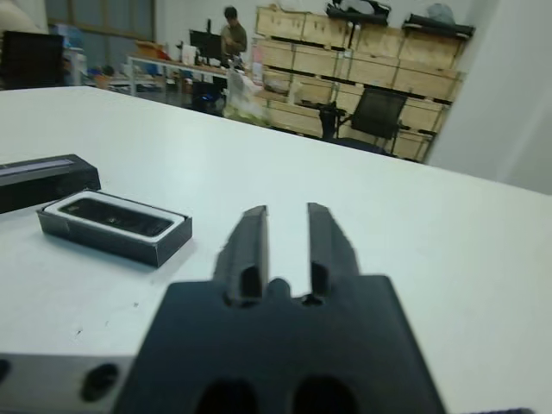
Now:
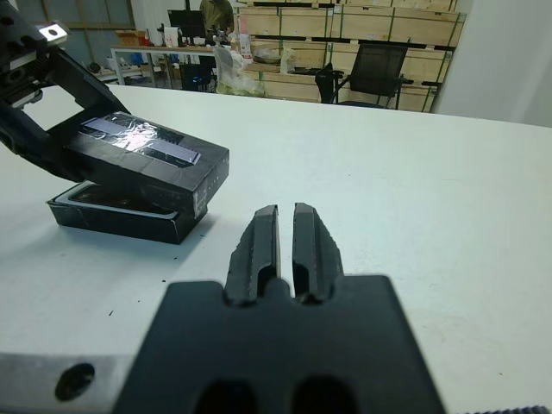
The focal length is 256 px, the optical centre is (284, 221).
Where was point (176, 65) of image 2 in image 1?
[189, 80]
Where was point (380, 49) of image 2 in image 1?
[383, 95]
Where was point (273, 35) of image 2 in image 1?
[285, 68]
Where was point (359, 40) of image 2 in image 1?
[364, 85]
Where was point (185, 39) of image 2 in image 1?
[201, 58]
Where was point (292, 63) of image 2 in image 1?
[300, 96]
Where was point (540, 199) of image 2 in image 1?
[508, 262]
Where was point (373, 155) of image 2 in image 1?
[359, 199]
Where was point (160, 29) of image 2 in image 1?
[179, 46]
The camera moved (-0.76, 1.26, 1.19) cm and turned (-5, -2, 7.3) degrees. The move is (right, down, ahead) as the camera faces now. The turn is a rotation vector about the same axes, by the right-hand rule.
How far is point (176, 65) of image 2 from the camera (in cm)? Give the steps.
In image 1: (189, 80)
Lens distortion: small
Without the rotation = (189, 80) rotated by (5, 2, -7.3) degrees = (175, 65)
Disparity in x = 175 - 176 = -1 px, too small to triangulate
Depth ~ 353.5 cm
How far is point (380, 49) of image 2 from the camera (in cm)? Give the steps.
In image 1: (383, 95)
Lens distortion: small
Without the rotation = (383, 95) rotated by (5, 2, -7.3) degrees = (379, 51)
Disparity in y = 51 - 49 = 2 px, too small to triangulate
Depth ~ 206.5 cm
